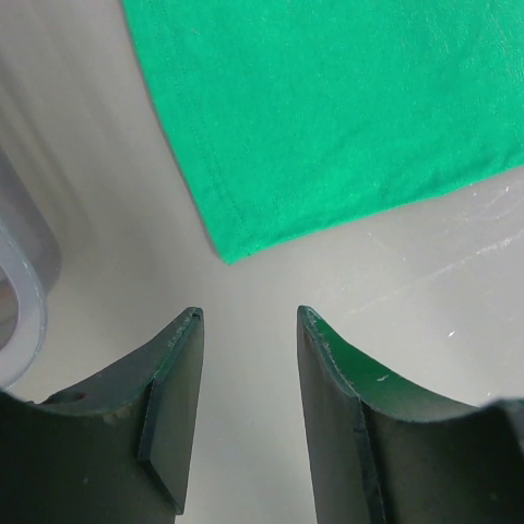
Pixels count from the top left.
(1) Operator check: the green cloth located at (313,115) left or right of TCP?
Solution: right
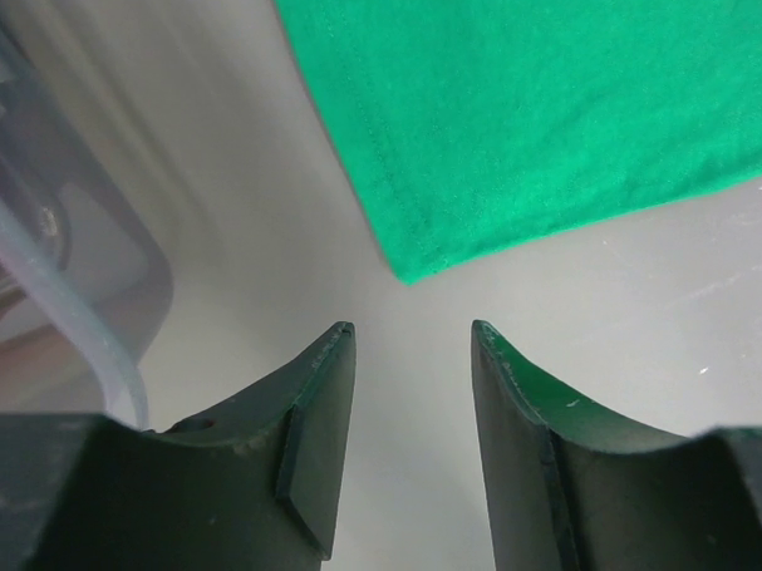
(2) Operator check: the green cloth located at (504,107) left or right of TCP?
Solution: right
